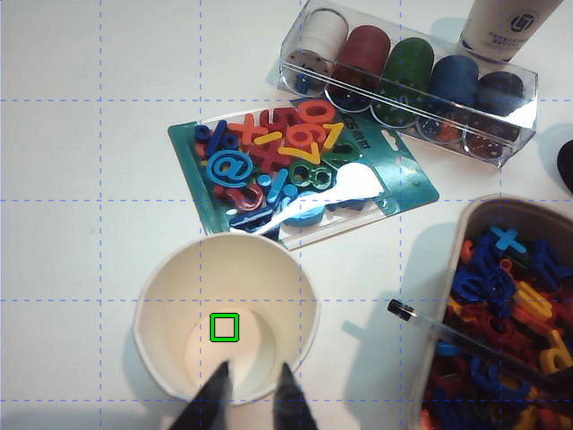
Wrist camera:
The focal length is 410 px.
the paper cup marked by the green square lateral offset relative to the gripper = 3.4 cm to the left
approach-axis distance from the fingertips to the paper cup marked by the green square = 11.6 cm
